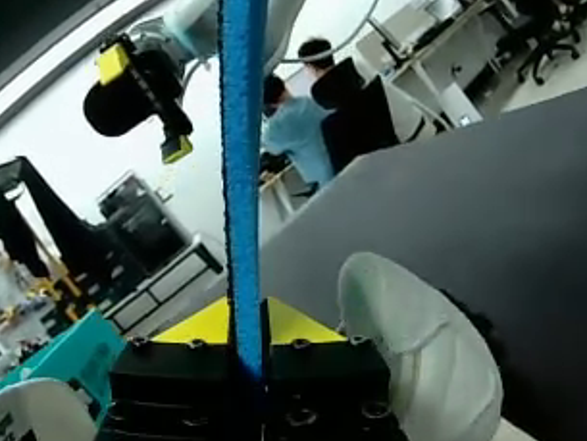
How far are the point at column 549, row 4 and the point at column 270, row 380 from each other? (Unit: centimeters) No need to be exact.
About 332 centimeters.
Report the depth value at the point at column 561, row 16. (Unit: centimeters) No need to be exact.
About 244 centimeters.
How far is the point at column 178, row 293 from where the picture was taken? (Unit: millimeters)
About 3165 millimeters.
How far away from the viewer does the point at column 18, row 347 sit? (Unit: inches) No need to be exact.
About 106 inches.
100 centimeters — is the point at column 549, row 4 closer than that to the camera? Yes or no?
No.
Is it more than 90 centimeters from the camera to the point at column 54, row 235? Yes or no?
Yes.
